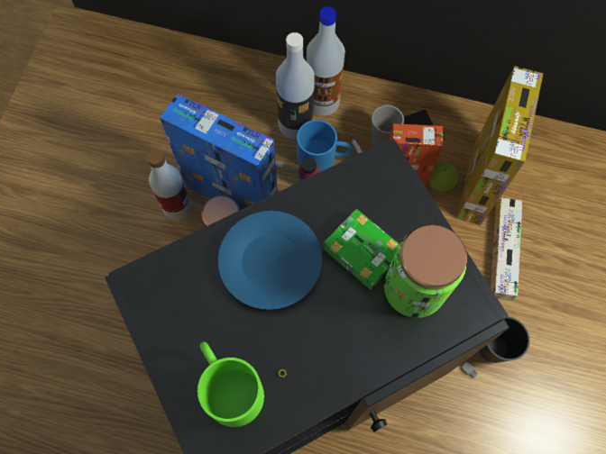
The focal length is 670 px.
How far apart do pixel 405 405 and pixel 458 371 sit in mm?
125

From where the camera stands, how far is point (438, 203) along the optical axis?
55.88 inches

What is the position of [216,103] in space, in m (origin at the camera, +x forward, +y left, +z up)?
(1.504, 0.192, 0.277)

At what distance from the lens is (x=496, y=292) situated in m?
1.308

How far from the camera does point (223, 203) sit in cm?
129.7

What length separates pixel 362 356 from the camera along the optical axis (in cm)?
89.3

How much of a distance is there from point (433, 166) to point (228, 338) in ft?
2.066

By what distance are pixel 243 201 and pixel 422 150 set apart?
361 millimetres

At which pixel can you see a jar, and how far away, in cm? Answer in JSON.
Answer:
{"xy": [425, 270], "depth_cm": 78.4}

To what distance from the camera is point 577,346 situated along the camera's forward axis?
1.310m

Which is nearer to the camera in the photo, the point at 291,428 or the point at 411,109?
the point at 291,428

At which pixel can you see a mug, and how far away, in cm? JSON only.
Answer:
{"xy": [320, 142], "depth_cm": 146.5}

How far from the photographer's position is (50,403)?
49.97 inches

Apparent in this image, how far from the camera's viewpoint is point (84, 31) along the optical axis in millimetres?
1571

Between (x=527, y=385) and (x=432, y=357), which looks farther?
(x=527, y=385)

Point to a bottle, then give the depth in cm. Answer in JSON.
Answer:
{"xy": [168, 186], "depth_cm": 126.4}

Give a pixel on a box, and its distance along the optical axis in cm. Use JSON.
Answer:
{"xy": [506, 249], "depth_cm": 134.1}

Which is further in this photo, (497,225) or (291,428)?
(497,225)

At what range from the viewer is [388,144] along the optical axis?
1.007 metres

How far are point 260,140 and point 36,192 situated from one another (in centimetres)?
56.3

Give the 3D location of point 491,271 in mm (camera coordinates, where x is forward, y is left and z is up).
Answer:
(1362, -387, -91)
